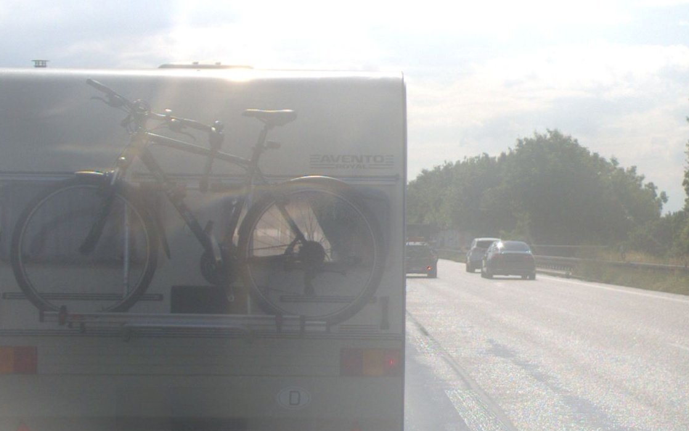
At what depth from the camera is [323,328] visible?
9.99 metres

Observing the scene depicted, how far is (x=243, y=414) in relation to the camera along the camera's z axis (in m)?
10.3

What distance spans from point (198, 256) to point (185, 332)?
606 millimetres

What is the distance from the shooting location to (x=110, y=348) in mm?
10262

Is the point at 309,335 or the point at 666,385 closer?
the point at 309,335

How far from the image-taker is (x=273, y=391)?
10.3 m

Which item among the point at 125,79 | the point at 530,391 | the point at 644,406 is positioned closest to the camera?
the point at 125,79

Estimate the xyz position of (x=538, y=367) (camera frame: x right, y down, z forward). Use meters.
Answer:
(2.28, 1.77, 24.73)

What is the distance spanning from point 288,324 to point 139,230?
2.96 ft

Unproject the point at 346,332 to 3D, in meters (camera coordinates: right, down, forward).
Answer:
(0.01, 0.55, 10.06)

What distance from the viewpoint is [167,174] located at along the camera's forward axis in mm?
10044

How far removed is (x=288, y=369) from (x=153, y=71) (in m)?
1.67

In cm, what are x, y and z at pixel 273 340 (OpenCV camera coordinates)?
(-34, 60, 1019)

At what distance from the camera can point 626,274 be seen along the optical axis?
78.6m

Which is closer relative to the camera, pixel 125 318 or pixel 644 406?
pixel 125 318

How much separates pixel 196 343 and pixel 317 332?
63 cm

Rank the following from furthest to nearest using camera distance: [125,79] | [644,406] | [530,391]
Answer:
[530,391] → [644,406] → [125,79]

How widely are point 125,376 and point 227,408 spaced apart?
0.53m

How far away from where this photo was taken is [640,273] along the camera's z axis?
76.7 m

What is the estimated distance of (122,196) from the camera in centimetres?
1009

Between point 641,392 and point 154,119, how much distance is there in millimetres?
11288

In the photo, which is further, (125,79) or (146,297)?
(125,79)

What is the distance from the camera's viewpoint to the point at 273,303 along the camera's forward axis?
9.83m
